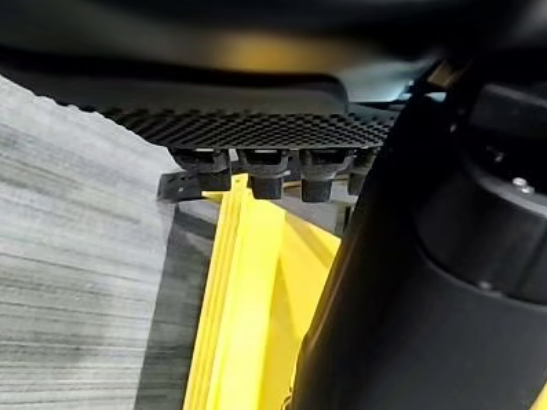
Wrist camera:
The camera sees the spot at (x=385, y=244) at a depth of 2 inches.
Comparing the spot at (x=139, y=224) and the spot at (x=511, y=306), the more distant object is the spot at (x=139, y=224).
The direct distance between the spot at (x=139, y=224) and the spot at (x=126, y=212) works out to 1 inch.
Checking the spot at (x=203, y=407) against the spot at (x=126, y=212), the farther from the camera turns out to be the spot at (x=126, y=212).
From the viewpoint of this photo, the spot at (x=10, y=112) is 21 inches away.
